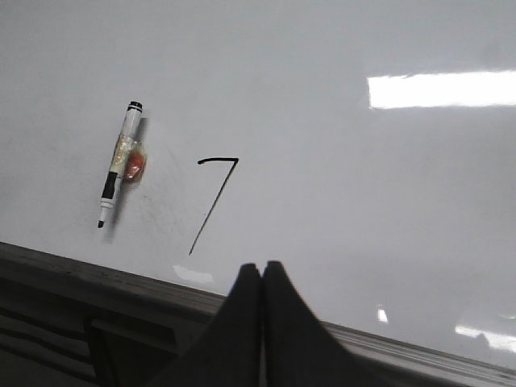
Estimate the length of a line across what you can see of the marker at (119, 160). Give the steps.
Real span ≈ 13.6 cm
Edges: (99, 228), (137, 102)
Apparent span = √((137 - 99)² + (228 - 102)²) = 132 px
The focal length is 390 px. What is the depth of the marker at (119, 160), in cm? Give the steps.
Distance = focal length · real span / apparent span = 390 · 13.6 / 132 = 40.2 cm
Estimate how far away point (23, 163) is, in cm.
50.5
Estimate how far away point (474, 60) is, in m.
0.32
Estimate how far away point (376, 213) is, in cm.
31.6
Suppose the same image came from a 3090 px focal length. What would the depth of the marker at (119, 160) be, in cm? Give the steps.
Distance = focal length · real span / apparent span = 3090 · 13.6 / 132 = 318.4 cm
